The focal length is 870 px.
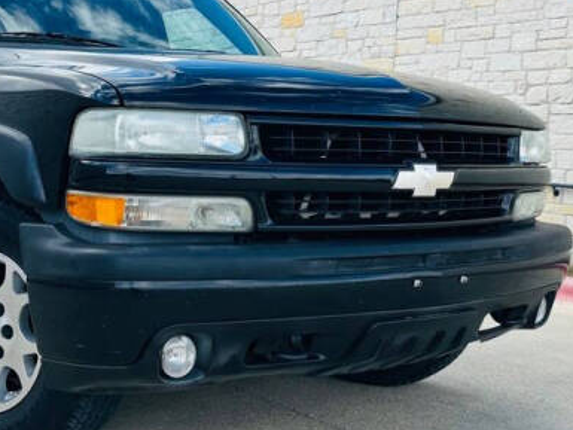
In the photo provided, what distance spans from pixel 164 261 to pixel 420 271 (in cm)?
80

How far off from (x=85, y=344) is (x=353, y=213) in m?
0.86

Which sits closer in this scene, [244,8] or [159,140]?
[159,140]

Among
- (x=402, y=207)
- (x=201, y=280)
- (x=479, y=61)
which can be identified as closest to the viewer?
(x=201, y=280)

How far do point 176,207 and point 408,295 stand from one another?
2.42ft

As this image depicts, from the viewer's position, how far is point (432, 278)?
2602 millimetres

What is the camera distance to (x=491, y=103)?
123 inches

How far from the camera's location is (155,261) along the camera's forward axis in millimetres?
2186

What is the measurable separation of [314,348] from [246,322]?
0.27m

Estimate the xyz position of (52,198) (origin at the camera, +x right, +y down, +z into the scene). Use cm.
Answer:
(-63, -4, 230)

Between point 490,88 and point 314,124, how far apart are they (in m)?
6.88

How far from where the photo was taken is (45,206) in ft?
7.59

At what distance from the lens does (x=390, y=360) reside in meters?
2.67

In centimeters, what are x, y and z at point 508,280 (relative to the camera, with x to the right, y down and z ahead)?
(71, 21, 290)

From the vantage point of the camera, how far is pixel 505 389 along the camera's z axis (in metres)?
4.02

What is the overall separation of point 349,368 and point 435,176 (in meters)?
0.65

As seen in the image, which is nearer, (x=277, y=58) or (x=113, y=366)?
(x=113, y=366)

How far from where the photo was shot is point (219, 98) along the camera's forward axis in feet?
7.71

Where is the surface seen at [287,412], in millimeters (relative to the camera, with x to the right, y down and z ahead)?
(4, 777, 3408)

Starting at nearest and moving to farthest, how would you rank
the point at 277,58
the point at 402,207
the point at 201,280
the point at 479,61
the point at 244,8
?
the point at 201,280 < the point at 402,207 < the point at 277,58 < the point at 479,61 < the point at 244,8

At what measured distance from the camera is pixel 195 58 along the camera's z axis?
105 inches

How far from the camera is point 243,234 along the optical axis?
2.35 m

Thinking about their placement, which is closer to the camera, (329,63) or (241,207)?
(241,207)
